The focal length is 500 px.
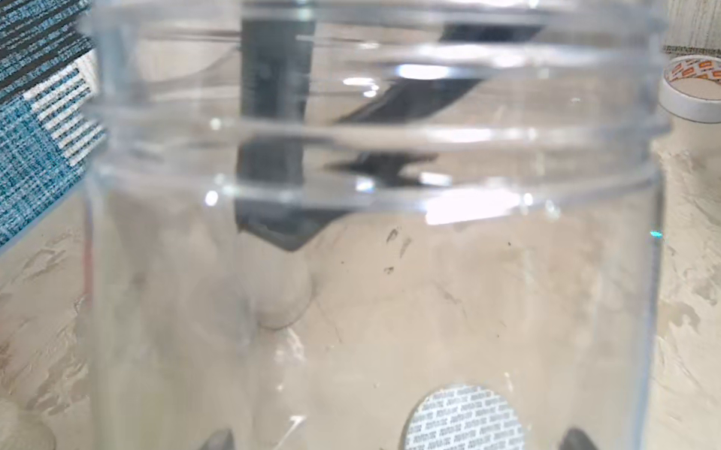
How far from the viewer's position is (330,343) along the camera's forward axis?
0.079m

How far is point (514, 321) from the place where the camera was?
84mm

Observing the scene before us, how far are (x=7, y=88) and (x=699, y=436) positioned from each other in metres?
0.710

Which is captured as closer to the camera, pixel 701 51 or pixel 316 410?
pixel 316 410

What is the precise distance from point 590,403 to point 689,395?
308 mm

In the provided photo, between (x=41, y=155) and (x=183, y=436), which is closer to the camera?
(x=183, y=436)

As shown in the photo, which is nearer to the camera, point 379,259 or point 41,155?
point 379,259

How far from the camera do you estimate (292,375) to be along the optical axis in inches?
3.11

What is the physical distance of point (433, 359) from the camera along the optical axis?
0.256 feet

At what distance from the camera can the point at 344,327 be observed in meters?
0.078

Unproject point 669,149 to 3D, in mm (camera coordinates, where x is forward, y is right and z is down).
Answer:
(464, 302, -68)

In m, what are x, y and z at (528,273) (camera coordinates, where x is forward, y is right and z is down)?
(0.086, 0.029, 0.007)

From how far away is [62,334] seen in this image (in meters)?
0.477

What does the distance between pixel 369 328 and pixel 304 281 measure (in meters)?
0.012

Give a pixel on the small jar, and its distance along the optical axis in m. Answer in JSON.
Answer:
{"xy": [377, 327], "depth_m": 0.078}

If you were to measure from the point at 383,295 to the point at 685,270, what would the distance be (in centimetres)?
40.5

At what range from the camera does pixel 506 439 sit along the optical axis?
0.244 feet

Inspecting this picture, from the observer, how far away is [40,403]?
0.441 meters
